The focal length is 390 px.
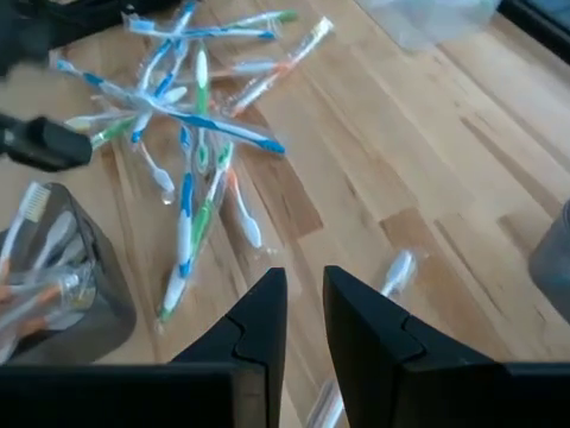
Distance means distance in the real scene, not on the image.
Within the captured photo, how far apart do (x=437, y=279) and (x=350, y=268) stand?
0.235 feet

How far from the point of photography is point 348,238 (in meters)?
0.351

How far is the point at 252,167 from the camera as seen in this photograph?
0.404m

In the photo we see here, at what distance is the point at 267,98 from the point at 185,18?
191mm

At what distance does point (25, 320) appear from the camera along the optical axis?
0.850ft

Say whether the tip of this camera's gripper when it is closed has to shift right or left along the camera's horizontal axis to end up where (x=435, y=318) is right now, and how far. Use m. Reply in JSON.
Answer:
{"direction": "right", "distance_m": 0.112}

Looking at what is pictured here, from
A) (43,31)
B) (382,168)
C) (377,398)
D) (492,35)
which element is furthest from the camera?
(492,35)

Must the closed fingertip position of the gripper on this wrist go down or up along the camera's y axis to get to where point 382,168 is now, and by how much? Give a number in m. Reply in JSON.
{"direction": "up", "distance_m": 0.064}

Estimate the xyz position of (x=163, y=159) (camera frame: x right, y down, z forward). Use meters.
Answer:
(-0.135, -0.060, 0.418)

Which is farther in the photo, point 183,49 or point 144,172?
point 183,49

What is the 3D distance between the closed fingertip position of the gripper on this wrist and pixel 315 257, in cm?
23.8

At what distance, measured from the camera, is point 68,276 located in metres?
0.278

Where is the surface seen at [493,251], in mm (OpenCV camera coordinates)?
(176, 32, 328)

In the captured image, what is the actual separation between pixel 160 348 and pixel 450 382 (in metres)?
0.318

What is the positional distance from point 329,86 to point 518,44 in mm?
221

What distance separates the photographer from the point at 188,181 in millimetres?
393

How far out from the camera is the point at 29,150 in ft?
0.709

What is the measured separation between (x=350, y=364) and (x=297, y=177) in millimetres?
320

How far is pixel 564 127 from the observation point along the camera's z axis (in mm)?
380

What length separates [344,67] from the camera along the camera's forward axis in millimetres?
462

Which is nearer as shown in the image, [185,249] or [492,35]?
[185,249]

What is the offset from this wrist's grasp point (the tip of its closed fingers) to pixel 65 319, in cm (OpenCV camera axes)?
(-15.7, 5.4, 14.7)

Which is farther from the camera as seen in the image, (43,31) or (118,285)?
(118,285)

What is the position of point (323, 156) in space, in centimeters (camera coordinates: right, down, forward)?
(4.0, -6.0, 40.0)

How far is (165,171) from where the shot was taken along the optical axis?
0.410 meters

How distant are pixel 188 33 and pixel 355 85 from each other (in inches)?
9.33

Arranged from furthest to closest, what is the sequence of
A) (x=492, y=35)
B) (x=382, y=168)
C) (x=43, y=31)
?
(x=492, y=35) > (x=382, y=168) > (x=43, y=31)
